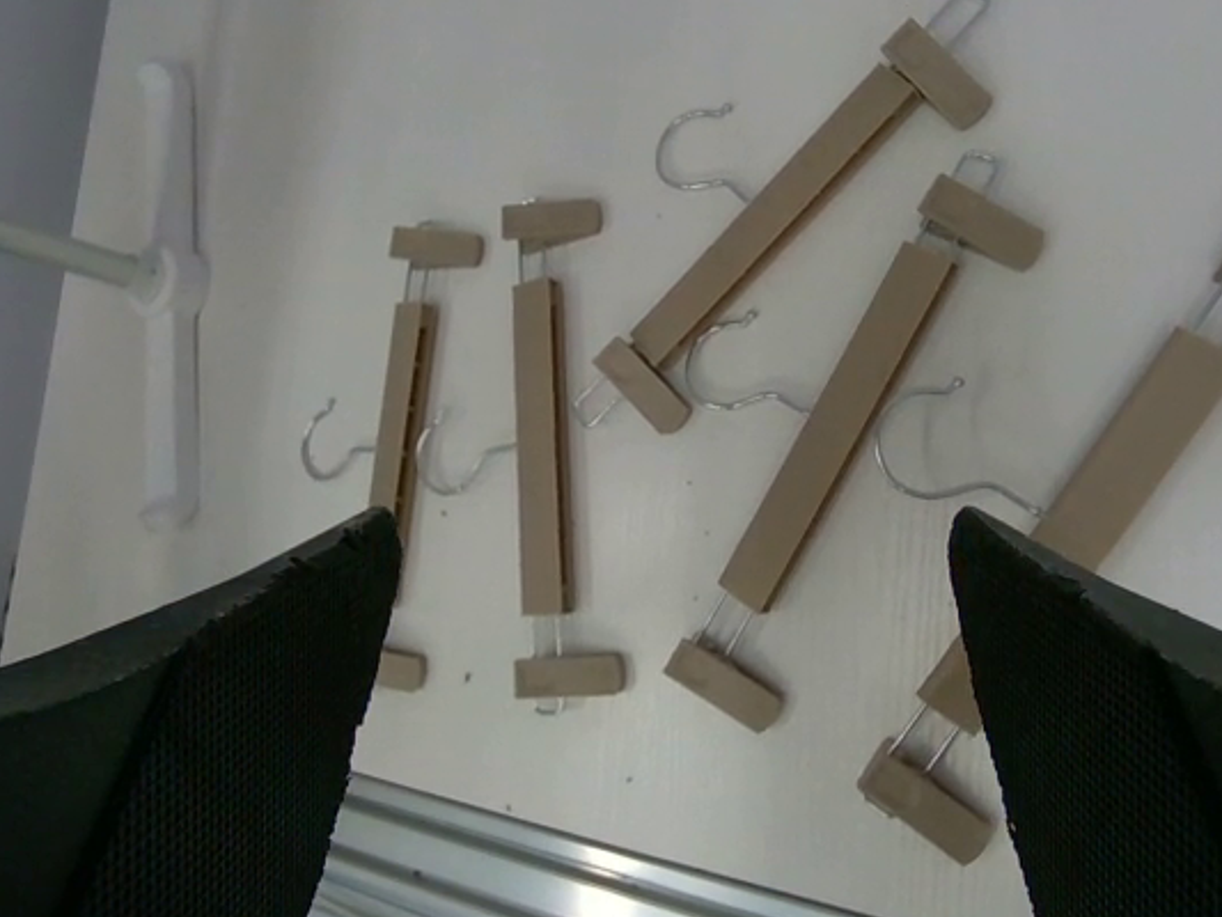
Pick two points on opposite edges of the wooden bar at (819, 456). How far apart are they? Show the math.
Physical span ≈ 18.6 cm
Opposite edges: (741, 600), (932, 250)
Span in the image = √((932 - 741)² + (600 - 250)²) = 399 px
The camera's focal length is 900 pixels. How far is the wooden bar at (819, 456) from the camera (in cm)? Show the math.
Depth = focal length · physical span / span in the image = 900 · 18.6 / 399 = 42.0 cm
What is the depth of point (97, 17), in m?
0.847
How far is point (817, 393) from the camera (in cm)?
44.1
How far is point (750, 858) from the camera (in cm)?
42.3
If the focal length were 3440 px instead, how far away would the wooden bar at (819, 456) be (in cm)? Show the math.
Depth = focal length · physical span / span in the image = 3440 · 18.6 / 399 = 160.4 cm
